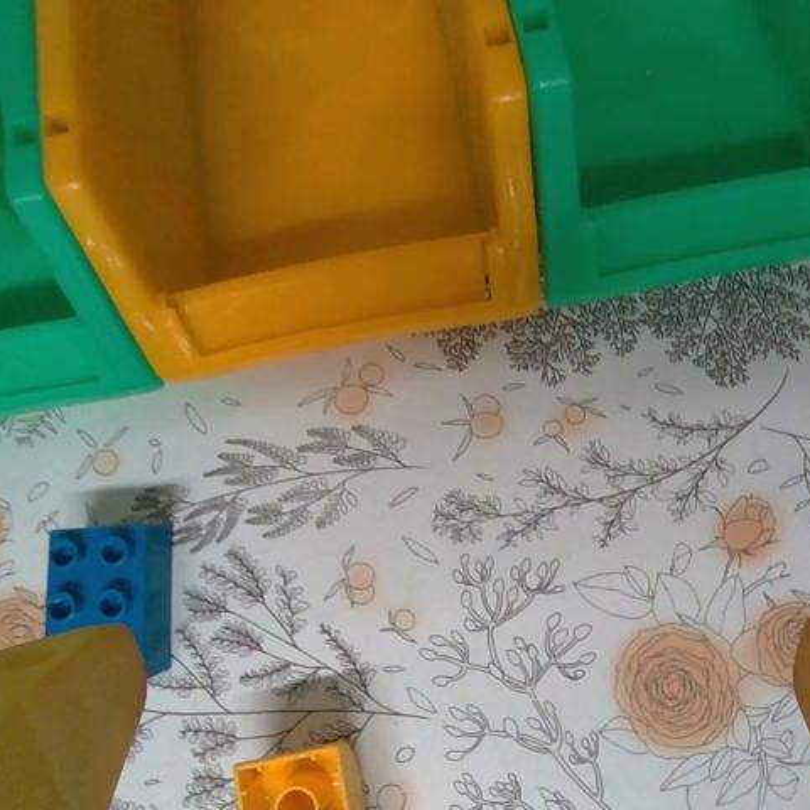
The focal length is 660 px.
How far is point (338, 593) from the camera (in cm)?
21.9
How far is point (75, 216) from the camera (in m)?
0.166
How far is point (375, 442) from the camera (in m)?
0.227
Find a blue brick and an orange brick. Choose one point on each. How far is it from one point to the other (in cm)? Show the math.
Blue brick: pixel (108, 583), depth: about 20.3 cm
Orange brick: pixel (297, 785), depth: about 19.0 cm
Offset across the image: about 8.3 cm
Depth offset = 20.3 - 19.0 = 1.3 cm
Total distance = sqrt(offset across the image^2 + depth offset^2) = sqrt(8.3^2 + 1.3^2) = 8.4 cm
